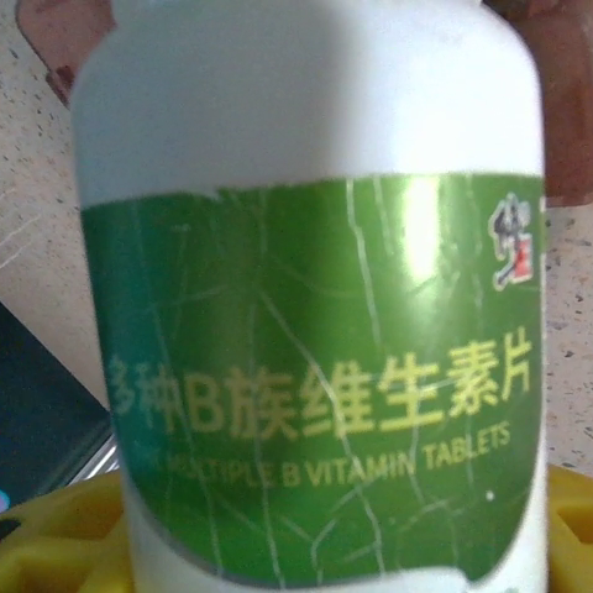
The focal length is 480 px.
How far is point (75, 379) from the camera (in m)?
0.595
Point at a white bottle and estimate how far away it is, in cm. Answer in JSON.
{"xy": [310, 310], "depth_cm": 4.3}
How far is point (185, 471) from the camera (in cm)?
4.5
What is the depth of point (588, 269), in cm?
10.8
